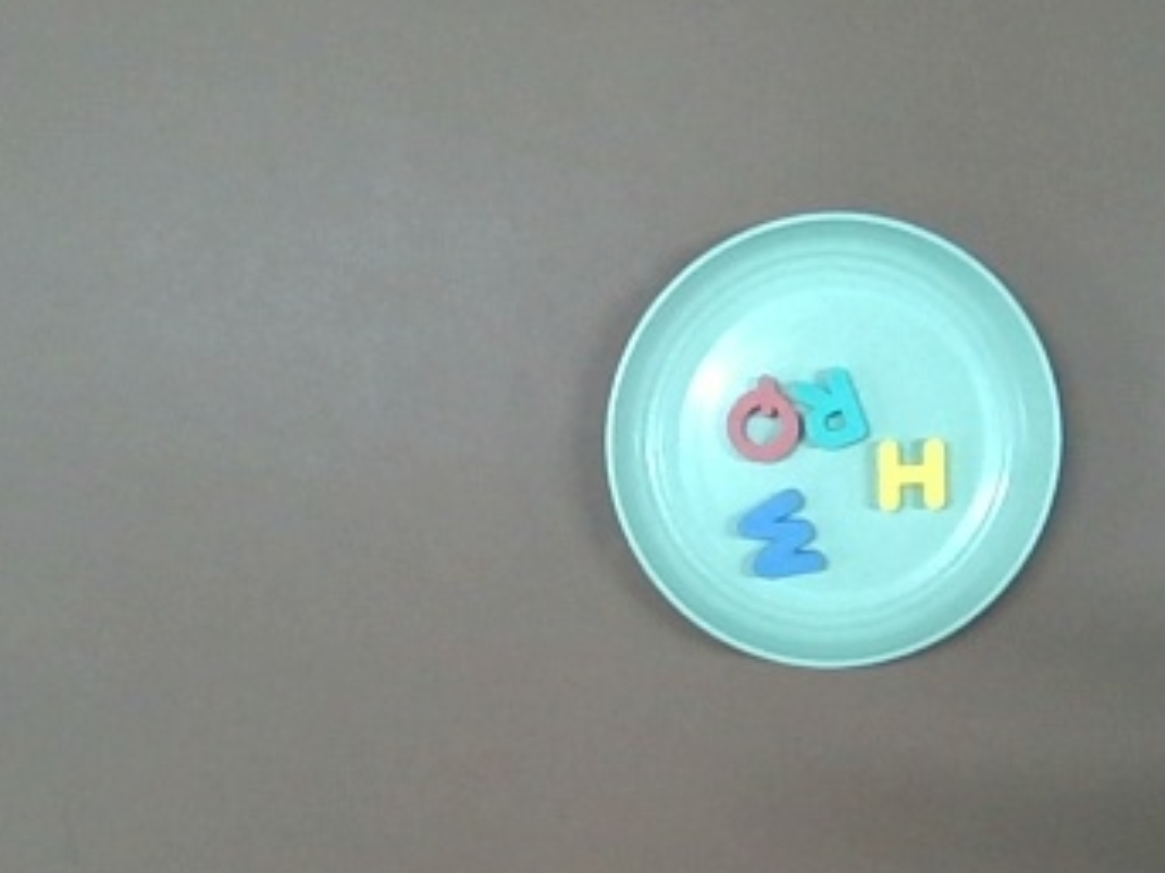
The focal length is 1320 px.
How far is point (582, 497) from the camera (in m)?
0.618
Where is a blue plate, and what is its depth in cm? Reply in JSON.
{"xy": [796, 371], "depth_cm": 60.0}
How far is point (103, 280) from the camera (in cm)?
62.2
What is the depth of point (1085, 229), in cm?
58.8
